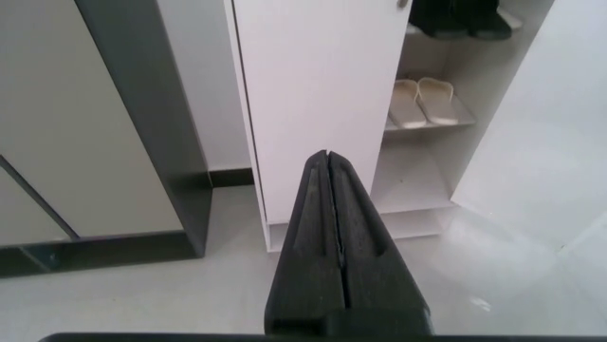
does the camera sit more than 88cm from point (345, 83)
No

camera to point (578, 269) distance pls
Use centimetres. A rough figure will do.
Depth: 83cm.

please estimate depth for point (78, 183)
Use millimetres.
Approximately 608mm.

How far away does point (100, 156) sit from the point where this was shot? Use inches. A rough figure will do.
Roughly 22in.

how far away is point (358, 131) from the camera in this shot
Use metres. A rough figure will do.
Close to 0.59m.

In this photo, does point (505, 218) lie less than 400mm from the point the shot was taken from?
No

